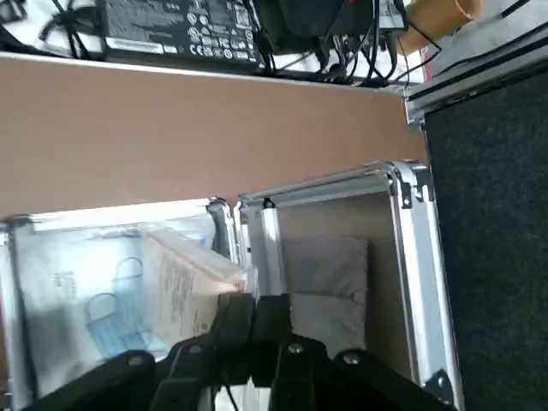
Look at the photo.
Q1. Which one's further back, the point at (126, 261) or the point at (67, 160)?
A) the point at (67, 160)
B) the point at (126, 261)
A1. A)

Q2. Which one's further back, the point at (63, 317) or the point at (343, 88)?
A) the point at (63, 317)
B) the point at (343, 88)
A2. B)

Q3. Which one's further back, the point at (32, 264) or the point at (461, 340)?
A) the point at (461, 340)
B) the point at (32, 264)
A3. A)

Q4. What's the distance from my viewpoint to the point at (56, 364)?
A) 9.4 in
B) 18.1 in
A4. A)

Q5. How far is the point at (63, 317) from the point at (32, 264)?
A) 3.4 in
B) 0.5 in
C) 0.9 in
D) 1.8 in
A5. D)

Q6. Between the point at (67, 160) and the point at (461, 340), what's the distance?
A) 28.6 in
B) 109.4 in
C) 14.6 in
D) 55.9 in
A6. A)

